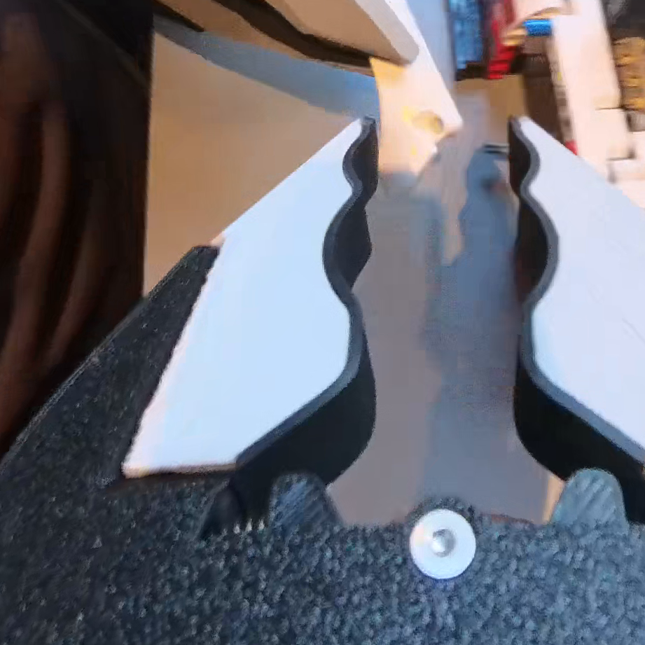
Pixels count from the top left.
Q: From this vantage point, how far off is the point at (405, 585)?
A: 56 millimetres
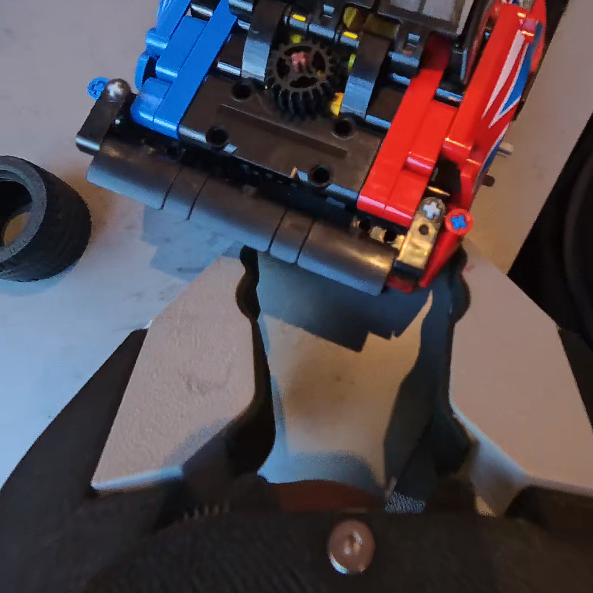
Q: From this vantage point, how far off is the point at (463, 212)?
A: 101 millimetres
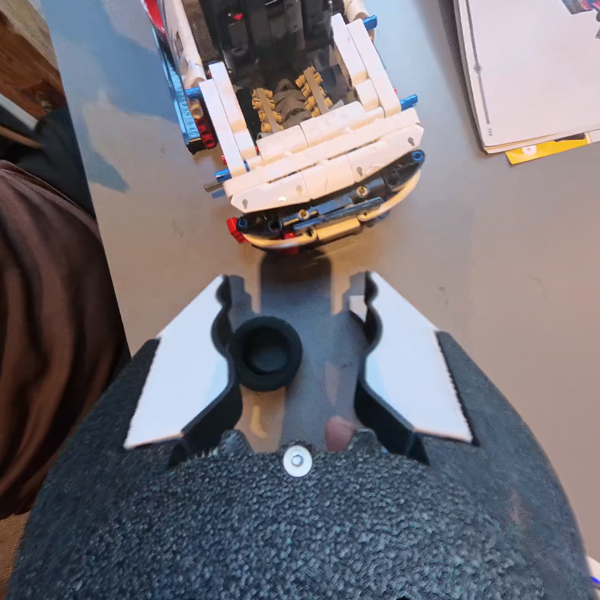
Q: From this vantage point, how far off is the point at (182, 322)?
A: 95 millimetres
